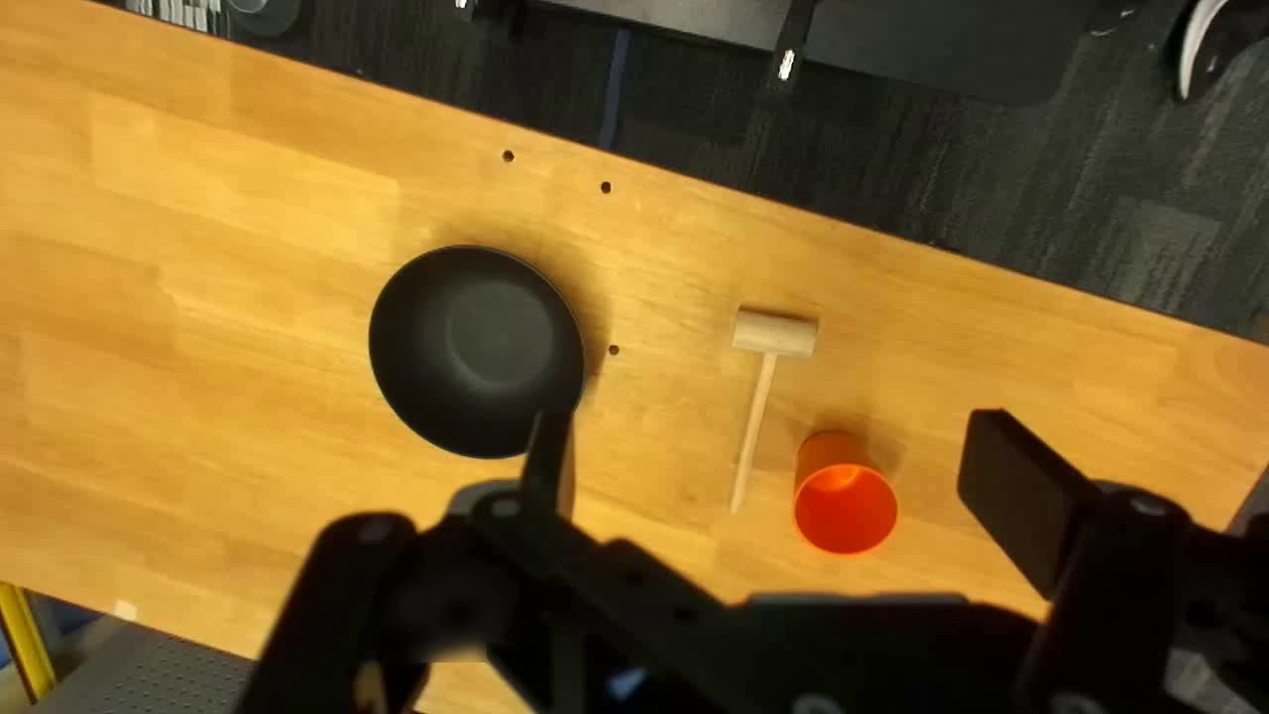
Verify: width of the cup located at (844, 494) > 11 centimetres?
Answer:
no
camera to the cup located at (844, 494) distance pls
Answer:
approximately 62 centimetres
